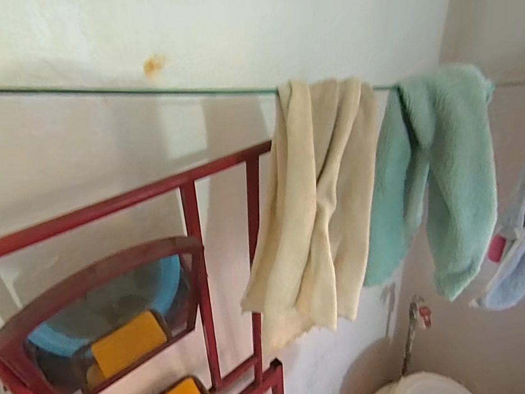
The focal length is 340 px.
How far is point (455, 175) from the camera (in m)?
0.331
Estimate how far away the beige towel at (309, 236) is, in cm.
31.2
